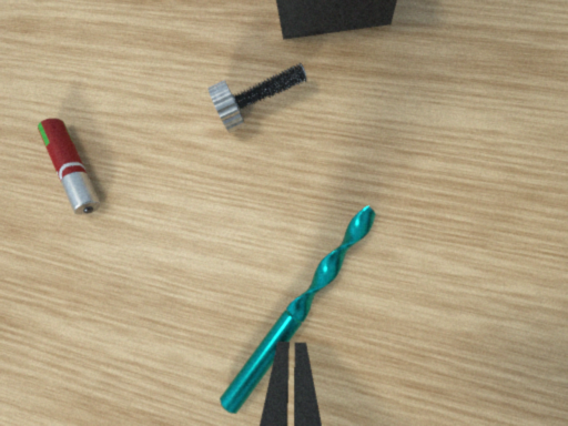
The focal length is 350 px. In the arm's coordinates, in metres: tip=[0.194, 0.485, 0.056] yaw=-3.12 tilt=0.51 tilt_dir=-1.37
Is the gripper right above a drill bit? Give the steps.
Drill bit: pixel (293, 315)
Where the gripper would land: (295, 346)
Error right in the picture ≈ -0.001 m
Error up in the picture ≈ 0.011 m
Picture right, in the arm's axes = (cos(yaw), sin(yaw)) = (cos(-3.12), sin(-3.12)) = (-1.000, -0.022)
Picture up, in the arm's axes = (-sin(yaw), cos(yaw)) = (0.022, -1.000)
Move = error right × picture right + error up × picture up = -0.001 × (-1.000, -0.022) + 0.011 × (0.022, -1.000) = (0.001, -0.011) m
Goal = tip + move = (0.194, 0.485) + (0.001, -0.011) = (0.195, 0.474) m
Distance to move = √(0.001² + (-0.011)²) = 0.011 m
Lined up (within 0.02 m)? 0.011 < 0.02, so yes
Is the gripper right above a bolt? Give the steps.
Bolt: pixel (246, 98)
Where the gripper would land: (295, 346)
Error right in the picture ≈ -0.020 m
Error up in the picture ≈ 0.093 m
Picture right, in the arm's axes = (cos(yaw), sin(yaw)) = (cos(-3.12), sin(-3.12)) = (-1.000, -0.022)
Picture up, in the arm's axes = (-sin(yaw), cos(yaw)) = (0.022, -1.000)
Move = error right × picture right + error up × picture up = -0.020 × (-1.000, -0.022) + 0.093 × (0.022, -1.000) = (0.022, -0.093) m
Goal = tip + move = (0.194, 0.485) + (0.022, -0.093) = (0.216, 0.392) m
Distance to move = √(0.022² + (-0.093)²) = 0.096 m
Lined up (within 0.02 m)? 0.096 ≥ 0.02, so no
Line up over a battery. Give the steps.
Battery: pixel (69, 166)
Where the gripper would land: (295, 346)
Error right in the picture ≈ -0.094 m
Error up in the picture ≈ 0.067 m
Picture right, in the arm's axes = (cos(yaw), sin(yaw)) = (cos(-3.12), sin(-3.12)) = (-1.000, -0.022)
Picture up, in the arm's axes = (-sin(yaw), cos(yaw)) = (0.022, -1.000)
Move = error right × picture right + error up × picture up = -0.094 × (-1.000, -0.022) + 0.067 × (0.022, -1.000) = (0.095, -0.065) m
Goal = tip + move = (0.194, 0.485) + (0.095, -0.065) = (0.289, 0.420) m
Distance to move = √(0.095² + (-0.065)²) = 0.115 m
Already lined up (within 0.02 m)? 0.115 ≥ 0.02, so no
